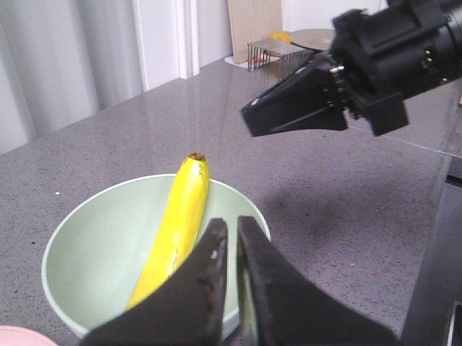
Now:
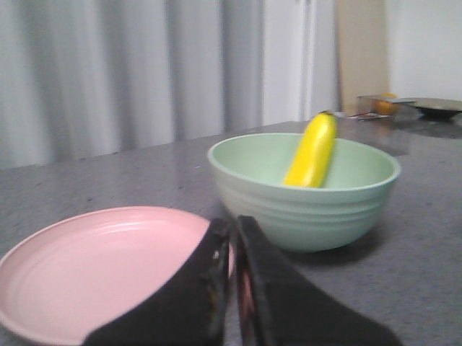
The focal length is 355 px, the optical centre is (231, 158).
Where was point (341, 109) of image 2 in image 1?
[232, 53]
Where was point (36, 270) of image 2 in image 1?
out of view
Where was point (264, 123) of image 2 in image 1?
[146, 87]
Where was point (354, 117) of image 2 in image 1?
[244, 63]
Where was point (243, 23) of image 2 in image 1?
out of view
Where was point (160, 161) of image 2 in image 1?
[7, 187]
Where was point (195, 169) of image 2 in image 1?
[55, 197]
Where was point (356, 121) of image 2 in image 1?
[246, 70]
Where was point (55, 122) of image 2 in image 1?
out of view
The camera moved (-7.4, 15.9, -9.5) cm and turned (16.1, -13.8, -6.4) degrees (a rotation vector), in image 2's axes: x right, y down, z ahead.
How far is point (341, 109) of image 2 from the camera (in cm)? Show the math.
Same point in image 1: (232, 53)
Lens distortion: small
Without the rotation = (232, 53) rotated by (-16.1, 13.8, 6.4) degrees = (324, 160)
Parallax in y = 160 - 109 = 51 px
Pixels from centre = 160 - 158 = 2 px
Depth = (focal length * move down - pixels from centre * move ahead) / parallax = (355 * 15.9 - 2 * (-9.5)) / 51 = (5644.5 - (-19)) / 51 = 5663.5 / 51 = 111.0 cm
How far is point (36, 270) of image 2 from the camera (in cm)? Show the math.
Same point in image 1: out of view, so can't triangulate
Depth ~ 32.7 cm
